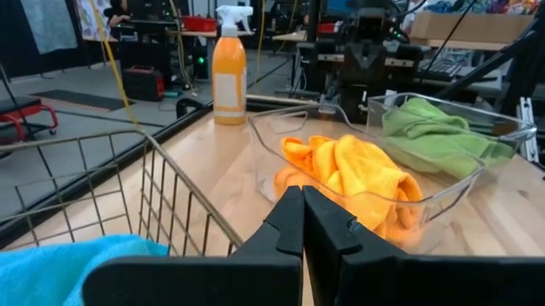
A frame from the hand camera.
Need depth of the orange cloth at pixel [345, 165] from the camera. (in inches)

Measured from the camera, the orange cloth at pixel [345, 165] is 12.7 in away.

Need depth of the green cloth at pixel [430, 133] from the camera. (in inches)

Measured from the camera, the green cloth at pixel [430, 133] is 19.4 in away.

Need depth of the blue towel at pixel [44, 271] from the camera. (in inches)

Measured from the camera, the blue towel at pixel [44, 271] is 6.7 in away.

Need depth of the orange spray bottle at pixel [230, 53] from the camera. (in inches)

Measured from the camera, the orange spray bottle at pixel [230, 53] is 23.6 in away.

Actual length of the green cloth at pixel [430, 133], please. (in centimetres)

The estimate for the length of the green cloth at pixel [430, 133] is 17.9 cm.

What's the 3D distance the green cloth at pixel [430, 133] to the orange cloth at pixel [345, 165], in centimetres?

The distance of the green cloth at pixel [430, 133] from the orange cloth at pixel [345, 165] is about 26.7 cm.

